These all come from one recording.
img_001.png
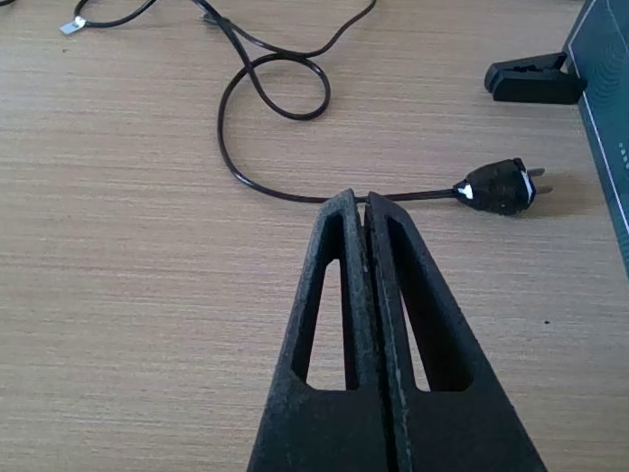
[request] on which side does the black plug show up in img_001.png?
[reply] right
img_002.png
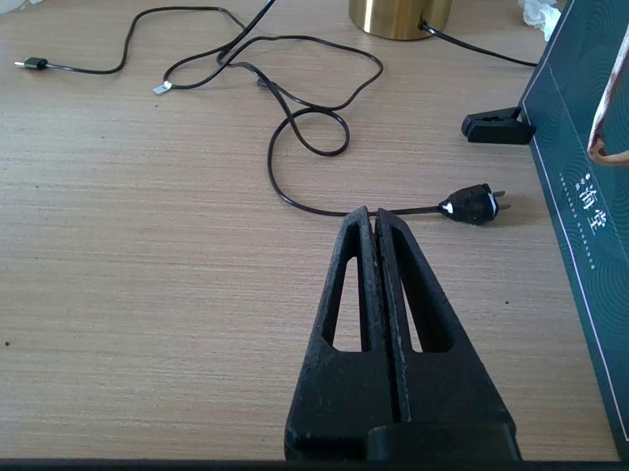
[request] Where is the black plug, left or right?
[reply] right
